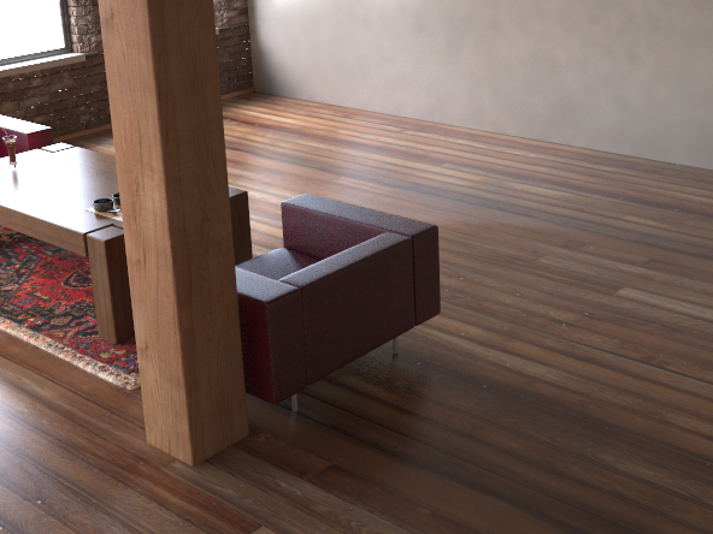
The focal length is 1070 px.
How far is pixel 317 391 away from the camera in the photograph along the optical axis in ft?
15.6

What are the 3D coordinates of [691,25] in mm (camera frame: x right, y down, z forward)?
(2315, -1657, 7153)

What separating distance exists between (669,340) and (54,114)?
18.9 ft

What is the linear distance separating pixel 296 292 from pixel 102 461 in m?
1.00

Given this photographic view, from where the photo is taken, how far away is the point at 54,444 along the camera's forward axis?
4472 millimetres

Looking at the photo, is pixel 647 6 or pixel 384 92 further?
pixel 384 92

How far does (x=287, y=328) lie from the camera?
429 cm

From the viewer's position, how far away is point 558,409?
451 centimetres

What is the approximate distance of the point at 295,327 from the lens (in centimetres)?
433

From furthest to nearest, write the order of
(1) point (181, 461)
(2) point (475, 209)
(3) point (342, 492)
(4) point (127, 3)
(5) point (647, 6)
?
(5) point (647, 6), (2) point (475, 209), (1) point (181, 461), (3) point (342, 492), (4) point (127, 3)

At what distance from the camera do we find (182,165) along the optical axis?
3.85 m

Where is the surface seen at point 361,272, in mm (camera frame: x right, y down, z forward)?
(24, 21, 4562)

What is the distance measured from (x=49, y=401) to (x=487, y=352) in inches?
77.2

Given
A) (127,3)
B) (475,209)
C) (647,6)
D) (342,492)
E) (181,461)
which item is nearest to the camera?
(127,3)

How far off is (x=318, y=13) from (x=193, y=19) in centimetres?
597

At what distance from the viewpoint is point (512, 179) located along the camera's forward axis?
7415mm

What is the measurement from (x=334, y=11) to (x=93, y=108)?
2.27 meters

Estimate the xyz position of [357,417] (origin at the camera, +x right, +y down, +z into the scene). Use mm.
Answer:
(5, 621, 4532)

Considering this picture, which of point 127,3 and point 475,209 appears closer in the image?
point 127,3

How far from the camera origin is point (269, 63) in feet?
33.4

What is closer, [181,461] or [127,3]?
[127,3]

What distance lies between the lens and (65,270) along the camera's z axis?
619 centimetres

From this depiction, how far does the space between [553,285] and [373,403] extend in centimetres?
151
